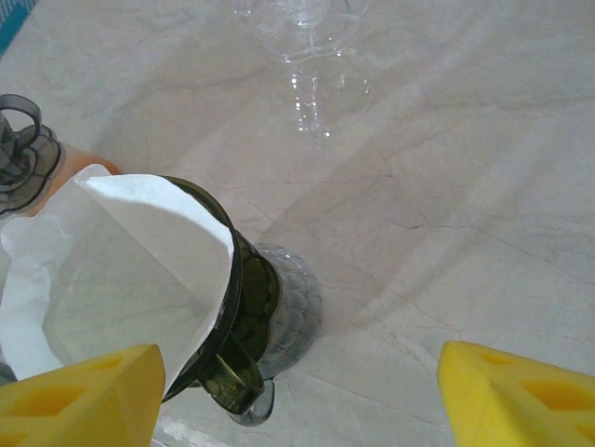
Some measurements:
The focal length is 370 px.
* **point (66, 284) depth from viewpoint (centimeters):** 17.5
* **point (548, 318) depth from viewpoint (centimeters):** 26.5
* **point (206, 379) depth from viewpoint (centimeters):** 15.3
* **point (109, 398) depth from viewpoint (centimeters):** 6.9
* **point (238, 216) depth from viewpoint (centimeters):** 36.1
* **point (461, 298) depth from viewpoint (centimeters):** 28.4
